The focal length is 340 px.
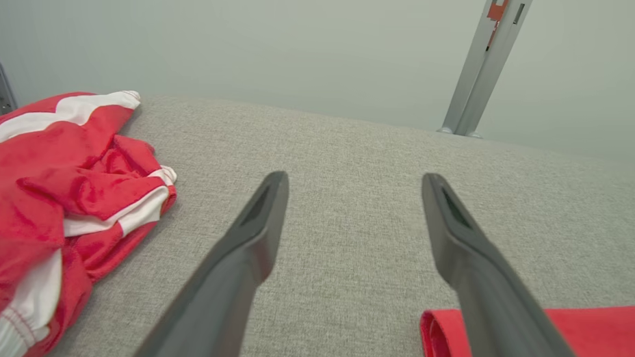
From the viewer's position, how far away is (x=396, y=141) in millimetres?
357

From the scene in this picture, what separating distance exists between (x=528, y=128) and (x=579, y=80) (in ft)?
0.42

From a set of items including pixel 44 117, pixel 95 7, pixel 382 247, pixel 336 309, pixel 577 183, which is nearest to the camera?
pixel 336 309

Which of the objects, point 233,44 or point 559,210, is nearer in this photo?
point 559,210

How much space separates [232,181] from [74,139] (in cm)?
11.6

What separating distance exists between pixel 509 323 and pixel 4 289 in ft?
0.58

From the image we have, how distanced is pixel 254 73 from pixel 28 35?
461 millimetres

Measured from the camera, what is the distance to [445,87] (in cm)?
64.1

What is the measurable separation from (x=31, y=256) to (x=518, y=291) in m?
0.19

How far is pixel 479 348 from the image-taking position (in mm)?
67

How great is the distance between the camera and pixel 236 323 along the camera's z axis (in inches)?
2.76

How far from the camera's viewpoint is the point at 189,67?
0.68 m

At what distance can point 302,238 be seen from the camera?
22.3 centimetres

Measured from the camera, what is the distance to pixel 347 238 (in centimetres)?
22.6

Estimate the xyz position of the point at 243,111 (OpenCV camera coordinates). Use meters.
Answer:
(-0.082, -0.075, 0.376)

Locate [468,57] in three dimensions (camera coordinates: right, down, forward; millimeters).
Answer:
(285, -229, 604)

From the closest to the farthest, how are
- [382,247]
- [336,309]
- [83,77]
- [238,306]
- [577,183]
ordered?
[238,306]
[336,309]
[382,247]
[577,183]
[83,77]

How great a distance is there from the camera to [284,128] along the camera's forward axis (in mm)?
346

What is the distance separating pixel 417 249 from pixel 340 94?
50.0 cm

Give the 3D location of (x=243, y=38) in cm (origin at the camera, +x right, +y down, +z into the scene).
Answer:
(-14.0, -26.6, 63.0)

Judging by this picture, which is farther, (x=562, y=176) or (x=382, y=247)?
(x=562, y=176)

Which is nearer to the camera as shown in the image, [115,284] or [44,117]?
[115,284]

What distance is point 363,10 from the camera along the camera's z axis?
1.891 feet
